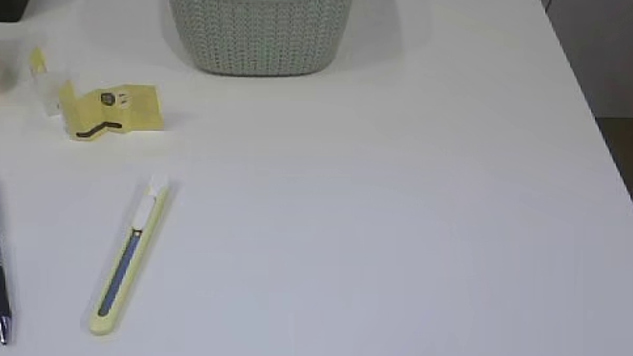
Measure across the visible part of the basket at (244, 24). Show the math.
Real size: about 13.0 cm
Edges: (177, 25), (345, 25)
Size in pixels = 345 - 177 = 168 px
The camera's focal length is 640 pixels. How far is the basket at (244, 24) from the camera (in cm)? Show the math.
Depth = focal length * real size / size in pixels = 640 * 13.0 / 168 = 49.5 cm
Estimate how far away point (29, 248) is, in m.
0.414
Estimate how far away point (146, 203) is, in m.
0.424
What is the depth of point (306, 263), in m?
0.411
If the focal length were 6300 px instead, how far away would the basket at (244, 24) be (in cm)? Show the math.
Depth = focal length * real size / size in pixels = 6300 * 13.0 / 168 = 487.5 cm
